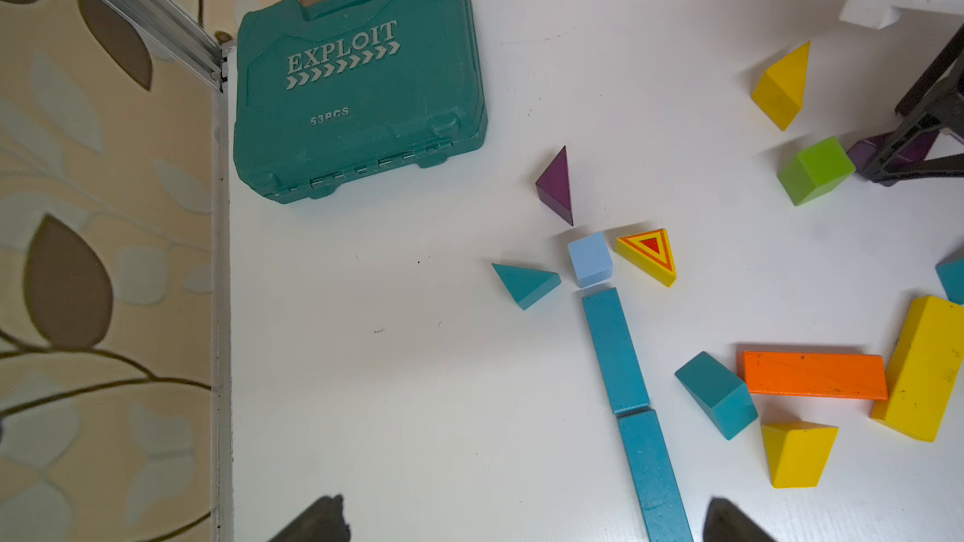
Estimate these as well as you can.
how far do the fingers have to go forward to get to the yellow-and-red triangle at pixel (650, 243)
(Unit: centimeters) 21.2 centimeters from the fingertips.
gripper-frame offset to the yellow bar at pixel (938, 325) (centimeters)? The gripper should go 28.3 centimeters right, 3.4 centimeters down and 15.6 centimeters forward.
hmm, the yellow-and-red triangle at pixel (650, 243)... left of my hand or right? Easy: right.
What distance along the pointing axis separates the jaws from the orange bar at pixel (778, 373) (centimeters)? About 15.3 centimeters, forward only.
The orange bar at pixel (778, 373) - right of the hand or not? Yes
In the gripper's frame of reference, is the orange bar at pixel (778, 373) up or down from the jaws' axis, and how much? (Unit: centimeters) It's 6.9 centimeters down in the gripper's frame.
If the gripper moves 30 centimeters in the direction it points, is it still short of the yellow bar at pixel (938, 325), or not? No
